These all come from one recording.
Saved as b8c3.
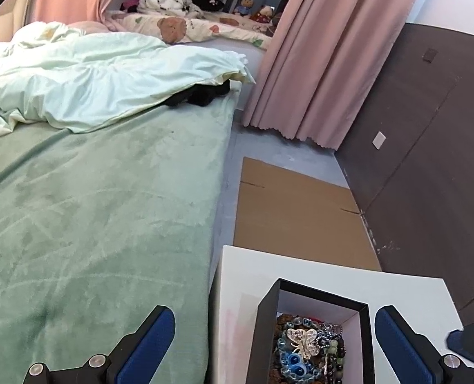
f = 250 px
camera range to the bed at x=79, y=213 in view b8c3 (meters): 0.28
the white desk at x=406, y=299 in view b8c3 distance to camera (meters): 0.30
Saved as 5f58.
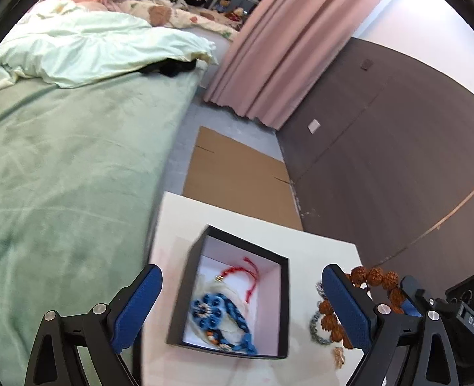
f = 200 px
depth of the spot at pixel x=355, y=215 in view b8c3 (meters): 1.25
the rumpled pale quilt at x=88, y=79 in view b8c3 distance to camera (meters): 0.51
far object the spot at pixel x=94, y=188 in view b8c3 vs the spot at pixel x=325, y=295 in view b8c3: spot at pixel x=94, y=188 in view b8c3
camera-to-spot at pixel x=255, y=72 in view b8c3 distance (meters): 1.46
